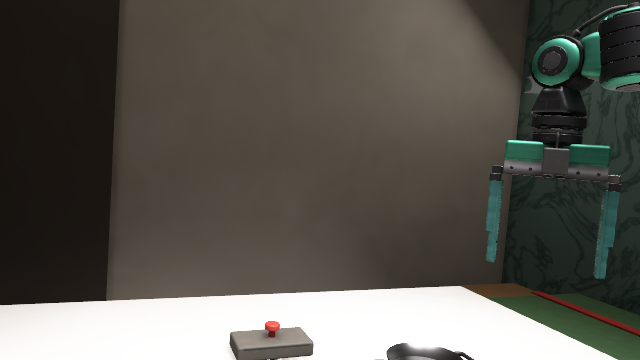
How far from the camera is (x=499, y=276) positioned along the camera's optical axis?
309.1 centimetres

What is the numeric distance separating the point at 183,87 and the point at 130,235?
734 mm

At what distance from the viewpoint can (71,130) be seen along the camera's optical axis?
6.836 feet

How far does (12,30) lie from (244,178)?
115.1 cm

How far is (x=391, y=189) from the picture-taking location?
2752mm

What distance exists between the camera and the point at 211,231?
2.408 meters

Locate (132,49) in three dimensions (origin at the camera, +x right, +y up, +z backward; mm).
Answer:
(-846, 589, -2205)

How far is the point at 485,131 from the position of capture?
2.948m

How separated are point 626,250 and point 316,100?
167.6 cm

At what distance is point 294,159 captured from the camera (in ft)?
8.297

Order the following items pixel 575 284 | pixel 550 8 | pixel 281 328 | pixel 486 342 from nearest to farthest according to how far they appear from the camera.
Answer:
pixel 281 328, pixel 486 342, pixel 575 284, pixel 550 8

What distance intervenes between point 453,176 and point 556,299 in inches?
36.05

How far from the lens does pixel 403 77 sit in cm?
271.4

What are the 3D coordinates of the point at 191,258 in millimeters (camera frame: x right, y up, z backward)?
(-627, -383, -2385)

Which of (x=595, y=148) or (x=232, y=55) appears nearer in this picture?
(x=595, y=148)

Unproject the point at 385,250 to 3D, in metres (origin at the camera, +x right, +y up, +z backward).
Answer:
(0.372, -0.400, -2.774)

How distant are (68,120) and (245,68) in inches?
32.53

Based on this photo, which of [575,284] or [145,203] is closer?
[145,203]

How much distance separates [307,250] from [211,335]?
1401 millimetres

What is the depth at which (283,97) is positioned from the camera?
8.128ft

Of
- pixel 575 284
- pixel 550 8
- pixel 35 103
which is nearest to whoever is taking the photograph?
pixel 35 103

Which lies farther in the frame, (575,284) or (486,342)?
(575,284)

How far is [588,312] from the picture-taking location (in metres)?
2.077
